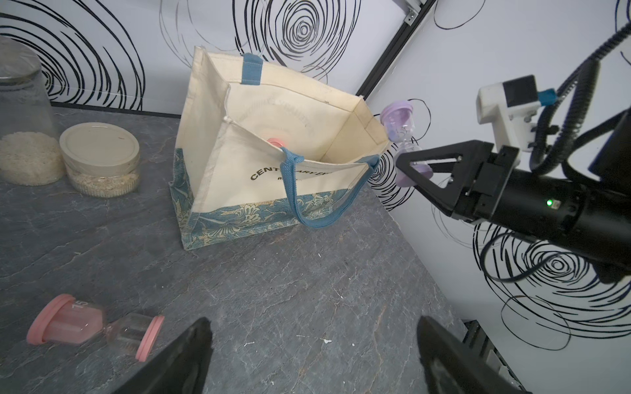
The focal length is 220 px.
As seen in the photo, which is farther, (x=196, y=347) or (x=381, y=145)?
(x=381, y=145)

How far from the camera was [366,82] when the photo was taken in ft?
2.458

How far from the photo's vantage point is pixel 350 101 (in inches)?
17.40

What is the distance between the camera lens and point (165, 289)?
0.997 feet

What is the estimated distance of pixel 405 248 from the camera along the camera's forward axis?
25.64 inches

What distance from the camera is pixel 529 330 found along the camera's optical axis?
541mm

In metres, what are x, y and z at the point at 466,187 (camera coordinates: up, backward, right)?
(0.010, -0.212, 0.148)

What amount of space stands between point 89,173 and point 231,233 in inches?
7.80

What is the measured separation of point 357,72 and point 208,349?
2.544 feet

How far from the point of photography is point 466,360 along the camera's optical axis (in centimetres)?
6.7

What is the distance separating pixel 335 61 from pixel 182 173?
518 millimetres

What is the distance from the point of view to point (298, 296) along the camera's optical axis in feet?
1.298

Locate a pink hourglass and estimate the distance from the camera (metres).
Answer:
(95,324), 0.237 metres

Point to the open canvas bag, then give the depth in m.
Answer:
(239, 164), 0.267 m

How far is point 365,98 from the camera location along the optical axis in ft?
2.559

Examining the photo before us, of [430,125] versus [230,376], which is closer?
[230,376]

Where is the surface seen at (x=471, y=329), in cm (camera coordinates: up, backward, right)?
(-33.0, -59.5, 42.7)

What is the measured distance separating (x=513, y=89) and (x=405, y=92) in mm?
523
